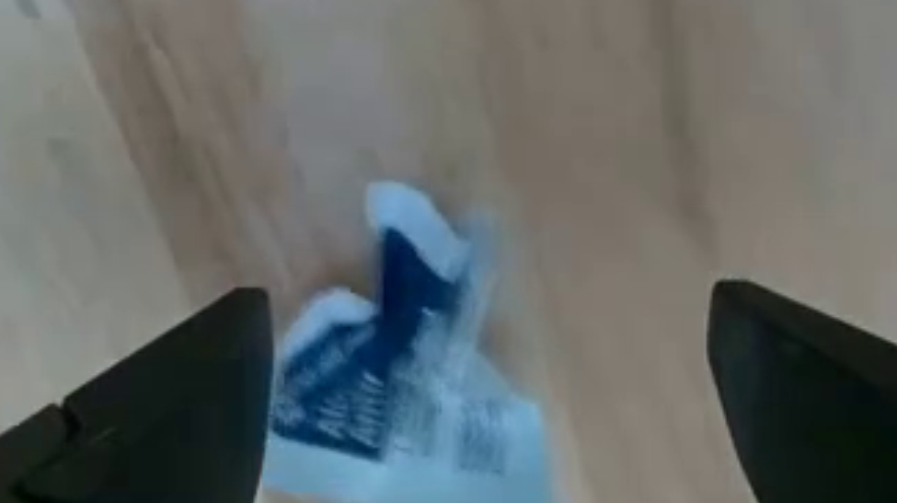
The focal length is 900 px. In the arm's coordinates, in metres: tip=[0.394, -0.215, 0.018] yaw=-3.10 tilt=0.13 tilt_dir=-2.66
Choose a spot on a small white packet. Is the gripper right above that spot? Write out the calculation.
Small white packet: at (409, 438)
Where the gripper would land: (465, 272)
Offset right in the picture ≈ -0.008 m
Offset up in the picture ≈ -0.025 m
Picture right, in the arm's axes = (cos(yaw), sin(yaw)) = (cos(-3.10), sin(-3.10)) = (-0.999, -0.042)
Picture up, in the arm's axes = (-sin(yaw), cos(yaw)) = (0.042, -0.999)
Move = offset right * picture right + offset up * picture up = -0.008 * (-0.999, -0.042) + (-0.025) * (0.042, -0.999) = (0.007, 0.025) m
New position = tip + move = (0.394, -0.215) + (0.007, 0.025) = (0.401, -0.190) m
Length of the move = sqrt(0.007^2 + 0.025^2) = 0.026 m
Lined up (within 0.02 m)? 0.026 >= 0.02, so no
